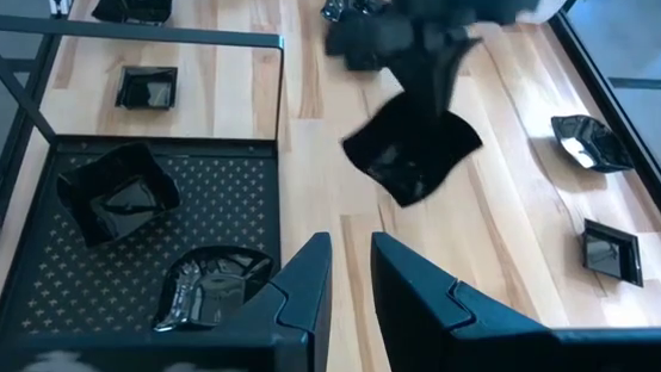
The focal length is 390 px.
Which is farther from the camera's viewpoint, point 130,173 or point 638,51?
point 638,51

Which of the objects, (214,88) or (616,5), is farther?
(616,5)

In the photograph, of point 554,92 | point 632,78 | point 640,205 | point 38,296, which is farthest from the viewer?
point 632,78

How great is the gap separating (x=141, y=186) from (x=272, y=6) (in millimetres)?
338

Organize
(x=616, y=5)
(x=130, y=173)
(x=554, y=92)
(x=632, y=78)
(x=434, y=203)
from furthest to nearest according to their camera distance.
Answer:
(x=616, y=5) → (x=632, y=78) → (x=554, y=92) → (x=434, y=203) → (x=130, y=173)

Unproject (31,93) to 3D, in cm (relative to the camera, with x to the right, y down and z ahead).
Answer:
(-33.4, -10.3, 42.3)

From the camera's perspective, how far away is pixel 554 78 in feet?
1.914

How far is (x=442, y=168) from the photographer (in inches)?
12.51

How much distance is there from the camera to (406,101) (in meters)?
0.332

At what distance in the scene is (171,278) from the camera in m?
0.327

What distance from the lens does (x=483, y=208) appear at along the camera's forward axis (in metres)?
0.445

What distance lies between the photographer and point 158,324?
12.29 inches

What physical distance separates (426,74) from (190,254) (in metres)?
0.249

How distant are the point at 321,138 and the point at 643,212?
1.333 feet

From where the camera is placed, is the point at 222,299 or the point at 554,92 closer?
the point at 222,299

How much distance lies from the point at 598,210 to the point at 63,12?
715 millimetres

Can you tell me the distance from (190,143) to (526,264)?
0.388 meters

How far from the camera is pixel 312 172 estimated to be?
0.432 metres

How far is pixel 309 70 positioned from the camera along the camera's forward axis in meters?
0.510

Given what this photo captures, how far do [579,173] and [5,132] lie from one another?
2.200 feet

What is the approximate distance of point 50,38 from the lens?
46.7 centimetres

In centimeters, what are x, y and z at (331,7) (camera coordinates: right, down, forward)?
(0.0, -25.4, 55.2)

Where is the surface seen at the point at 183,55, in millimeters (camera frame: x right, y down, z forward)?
(-187, -166, 488)
